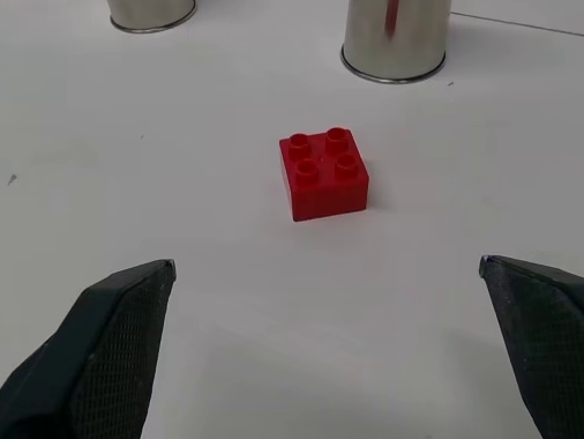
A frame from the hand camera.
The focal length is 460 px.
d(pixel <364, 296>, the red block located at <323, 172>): 5.2 centimeters.
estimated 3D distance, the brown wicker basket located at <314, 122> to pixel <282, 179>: Brown wicker basket not visible.
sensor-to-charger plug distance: No charger plug visible.
